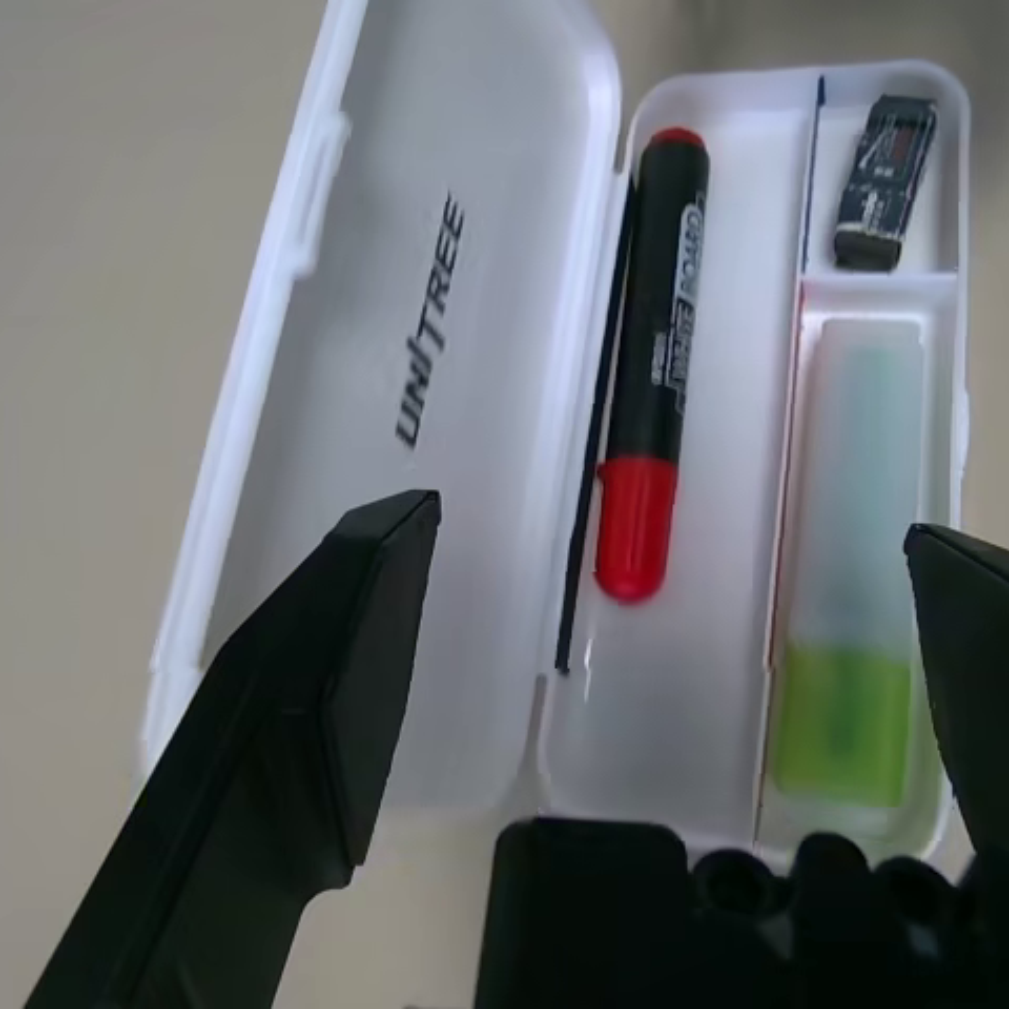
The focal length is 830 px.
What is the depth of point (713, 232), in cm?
21.8
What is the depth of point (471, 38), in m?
0.177
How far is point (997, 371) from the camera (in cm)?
19.4
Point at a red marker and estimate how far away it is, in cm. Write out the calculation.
Pixel: (640, 471)
Edge pixels: (618, 361), (687, 369)
Size in pixels = √((687 - 618)² + (369 - 361)²) = 69 px
Real size ≈ 1.7 cm
Distance = focal length · real size / size in pixels = 830 · 1.7 / 69 = 20.4 cm
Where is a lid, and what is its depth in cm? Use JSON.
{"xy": [429, 337], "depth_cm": 16.4}
